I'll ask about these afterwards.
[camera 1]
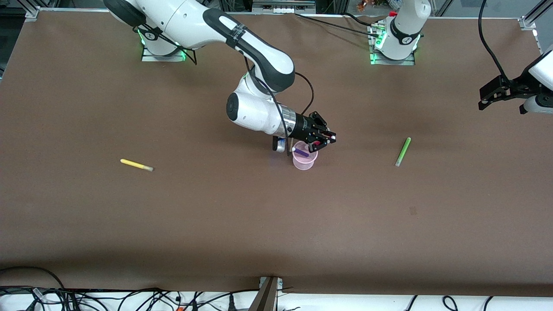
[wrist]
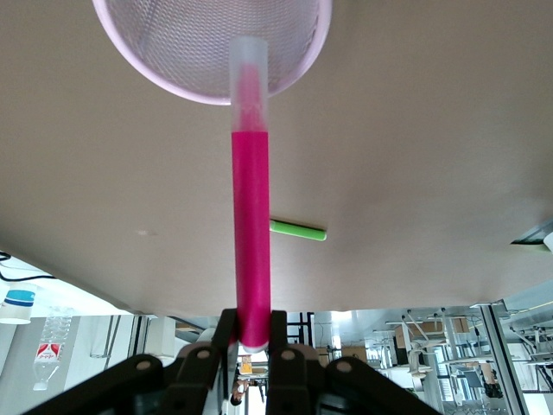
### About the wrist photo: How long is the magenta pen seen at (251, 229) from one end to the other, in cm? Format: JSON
{"result_cm": 13.0}

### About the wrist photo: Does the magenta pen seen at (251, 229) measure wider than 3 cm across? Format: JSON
{"result": false}

